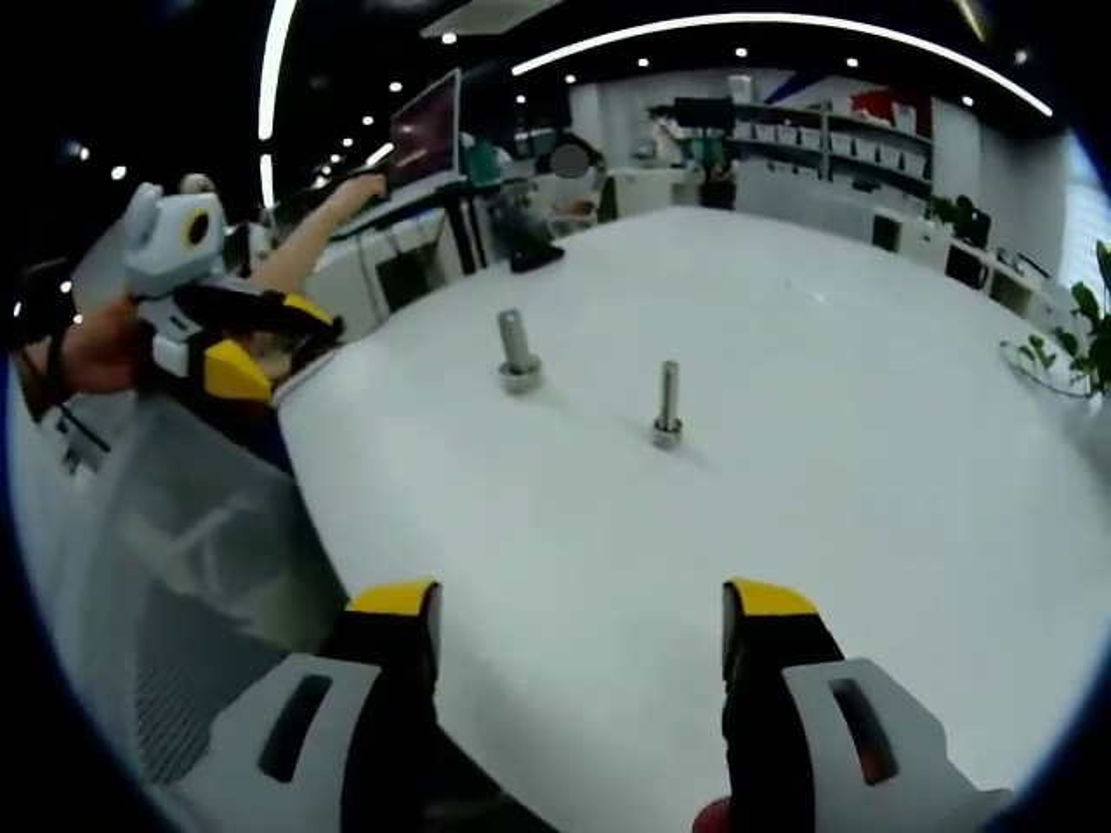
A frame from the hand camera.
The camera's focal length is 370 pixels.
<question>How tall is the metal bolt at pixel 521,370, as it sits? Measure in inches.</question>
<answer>2.6 inches</answer>
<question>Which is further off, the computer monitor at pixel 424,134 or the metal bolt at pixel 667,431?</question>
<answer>the computer monitor</answer>
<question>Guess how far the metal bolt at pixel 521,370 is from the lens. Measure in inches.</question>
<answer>11.9 inches</answer>
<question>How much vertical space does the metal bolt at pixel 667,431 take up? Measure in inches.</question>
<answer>2.3 inches</answer>
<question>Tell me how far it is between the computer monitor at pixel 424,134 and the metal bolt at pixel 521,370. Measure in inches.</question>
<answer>27.0 inches</answer>
